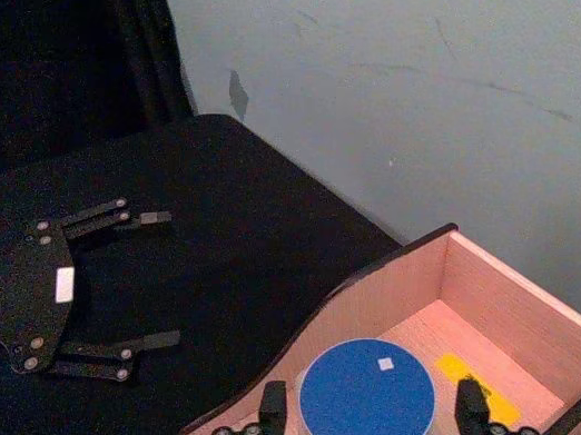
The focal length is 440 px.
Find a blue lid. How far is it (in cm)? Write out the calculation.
Position in the image: (367, 401)
Edge pixels: (299, 399), (433, 399)
Apparent span = 433 - 299 = 134 px
Physical span: about 5.0 cm
Depth = focal length * physical span / apparent span = 440 * 5.0 / 134 = 16.4 cm
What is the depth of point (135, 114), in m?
0.781
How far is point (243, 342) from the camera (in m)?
0.367
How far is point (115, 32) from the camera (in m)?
0.694
